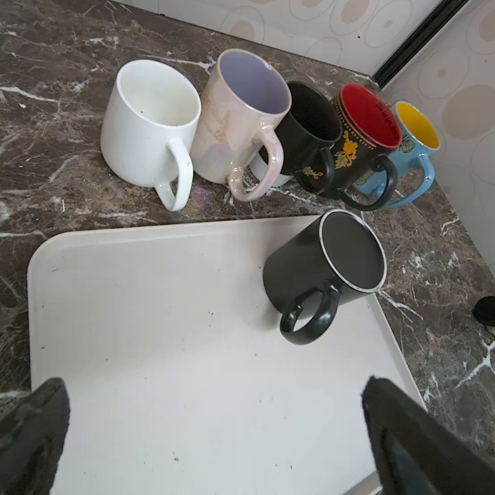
- what is distance of the black mug @ (330, 262) to the camera
- About 25.9 cm
- what sideways move puts the gripper in line with the black mug @ (330, 262)?
- 10.0 cm to the right
- tcp to the blue mug @ (420, 145) along the approach axis, how far
- About 34.8 cm
- The blue mug @ (420, 145), relative to the gripper: left side or right side?
- Right
